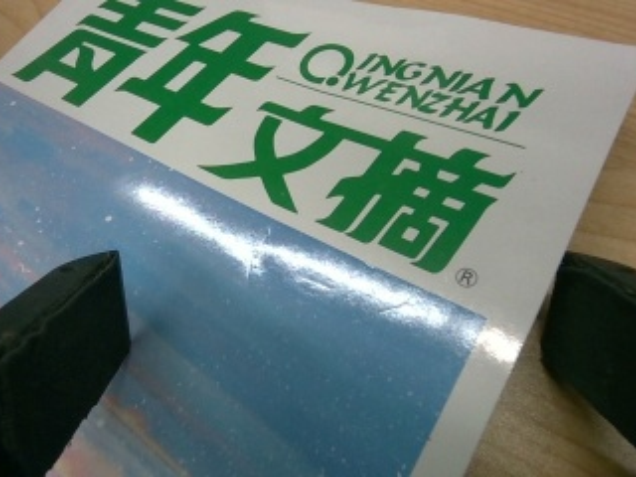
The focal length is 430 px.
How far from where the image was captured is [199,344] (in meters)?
0.091

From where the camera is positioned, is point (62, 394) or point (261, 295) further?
point (261, 295)

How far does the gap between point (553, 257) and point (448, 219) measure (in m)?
0.021

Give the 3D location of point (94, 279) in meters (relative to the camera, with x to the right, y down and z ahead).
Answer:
(-0.038, 0.007, 0.072)

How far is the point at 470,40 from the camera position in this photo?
4.49 inches

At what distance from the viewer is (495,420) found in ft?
0.308

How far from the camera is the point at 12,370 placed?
2.10 inches

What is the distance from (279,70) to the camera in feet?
0.401

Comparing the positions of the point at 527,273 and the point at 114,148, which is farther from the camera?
the point at 114,148

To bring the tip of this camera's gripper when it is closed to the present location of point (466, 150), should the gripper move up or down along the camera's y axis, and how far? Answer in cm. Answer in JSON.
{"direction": "up", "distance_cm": 2.6}

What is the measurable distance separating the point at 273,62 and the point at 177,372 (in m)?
0.088

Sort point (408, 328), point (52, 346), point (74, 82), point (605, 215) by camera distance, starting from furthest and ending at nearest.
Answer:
point (74, 82), point (605, 215), point (408, 328), point (52, 346)

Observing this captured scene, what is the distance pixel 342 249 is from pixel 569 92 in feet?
0.207

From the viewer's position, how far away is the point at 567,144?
0.312 ft

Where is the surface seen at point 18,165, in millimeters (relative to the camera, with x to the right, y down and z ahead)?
(-89, -22, 123)

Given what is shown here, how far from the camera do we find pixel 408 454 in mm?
76

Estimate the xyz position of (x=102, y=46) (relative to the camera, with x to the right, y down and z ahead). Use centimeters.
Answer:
(-7.3, -6.5, 14.1)

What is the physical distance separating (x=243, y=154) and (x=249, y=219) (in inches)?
0.78

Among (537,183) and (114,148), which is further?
(114,148)

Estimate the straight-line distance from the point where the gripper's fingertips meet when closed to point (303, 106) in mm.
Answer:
42

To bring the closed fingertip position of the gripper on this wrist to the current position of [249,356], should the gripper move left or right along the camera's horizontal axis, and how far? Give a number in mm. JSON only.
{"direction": "left", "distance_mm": 17}

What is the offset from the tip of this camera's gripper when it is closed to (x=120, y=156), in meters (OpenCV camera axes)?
(-0.058, -0.029, 0.005)

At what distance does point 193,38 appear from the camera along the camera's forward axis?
135mm

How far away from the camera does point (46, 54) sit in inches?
5.66

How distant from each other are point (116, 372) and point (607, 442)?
0.336 ft

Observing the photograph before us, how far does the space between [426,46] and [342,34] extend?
0.024 meters

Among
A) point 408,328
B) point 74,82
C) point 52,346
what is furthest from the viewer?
point 74,82
